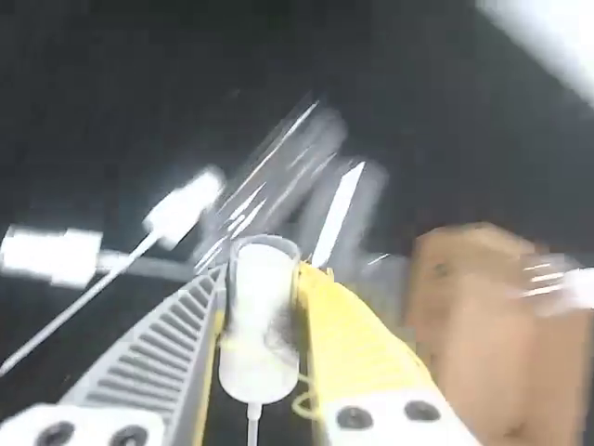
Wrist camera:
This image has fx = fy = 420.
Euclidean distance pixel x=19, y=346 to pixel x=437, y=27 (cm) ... 40.1
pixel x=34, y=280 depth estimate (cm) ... 22.6
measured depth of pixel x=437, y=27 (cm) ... 38.5
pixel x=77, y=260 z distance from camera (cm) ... 23.6
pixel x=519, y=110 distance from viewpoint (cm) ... 42.4
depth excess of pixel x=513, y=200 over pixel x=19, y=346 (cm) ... 18.7
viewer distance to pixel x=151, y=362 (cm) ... 8.9
